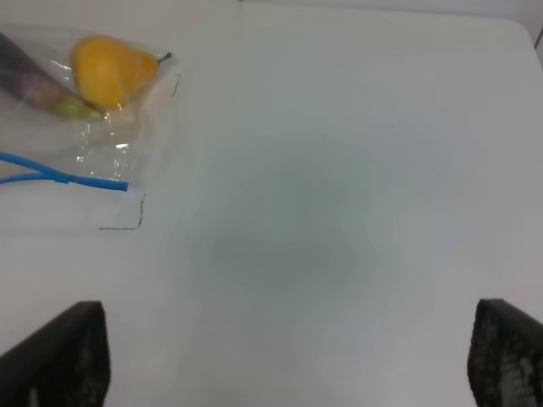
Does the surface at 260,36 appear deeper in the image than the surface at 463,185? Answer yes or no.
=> yes
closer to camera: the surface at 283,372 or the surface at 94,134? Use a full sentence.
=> Looking at the surface at 283,372 and the surface at 94,134, what sits nearer the lens is the surface at 283,372.
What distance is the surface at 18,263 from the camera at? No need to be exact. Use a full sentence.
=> The distance from the camera to the surface at 18,263 is 44 cm.
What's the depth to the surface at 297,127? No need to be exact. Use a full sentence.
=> Relative to the camera, the surface at 297,127 sits at a depth of 55 cm.
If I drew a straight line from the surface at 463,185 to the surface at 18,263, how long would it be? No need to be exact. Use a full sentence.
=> A straight line from the surface at 463,185 to the surface at 18,263 would be 41 cm long.
